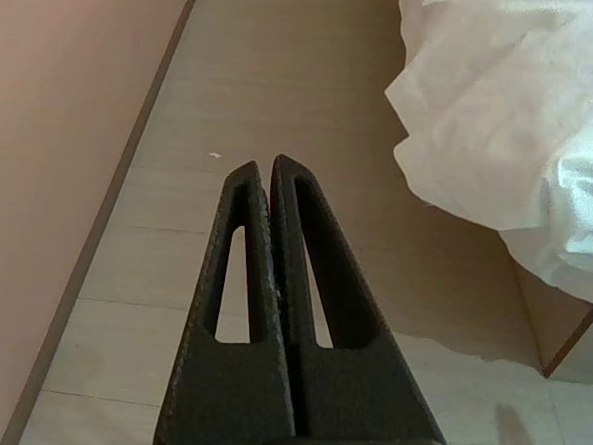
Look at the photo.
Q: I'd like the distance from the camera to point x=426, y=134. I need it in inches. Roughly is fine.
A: Roughly 26 inches from the viewpoint.
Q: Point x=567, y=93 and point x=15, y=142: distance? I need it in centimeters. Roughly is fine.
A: They're about 70 centimeters apart.
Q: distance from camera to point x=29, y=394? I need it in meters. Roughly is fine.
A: Somewhere near 0.86 meters.
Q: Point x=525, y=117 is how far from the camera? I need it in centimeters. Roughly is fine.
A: It's about 55 centimeters away.
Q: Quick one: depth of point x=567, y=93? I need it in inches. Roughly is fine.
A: I'd estimate 21 inches.
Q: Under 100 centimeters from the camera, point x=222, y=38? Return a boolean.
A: False
